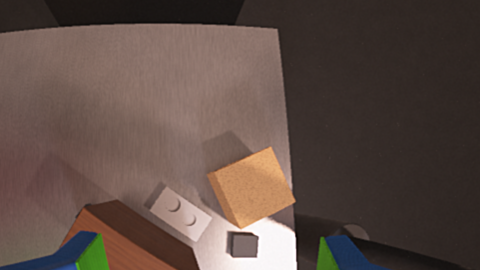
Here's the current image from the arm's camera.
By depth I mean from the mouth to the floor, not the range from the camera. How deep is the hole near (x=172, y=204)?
0.6 centimeters.
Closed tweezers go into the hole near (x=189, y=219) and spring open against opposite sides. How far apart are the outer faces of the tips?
1.9 centimeters.
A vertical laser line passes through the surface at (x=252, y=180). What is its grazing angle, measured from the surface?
90°.
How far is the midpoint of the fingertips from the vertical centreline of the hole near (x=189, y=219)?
2.4 centimeters.
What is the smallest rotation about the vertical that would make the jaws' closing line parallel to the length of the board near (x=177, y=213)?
34°.
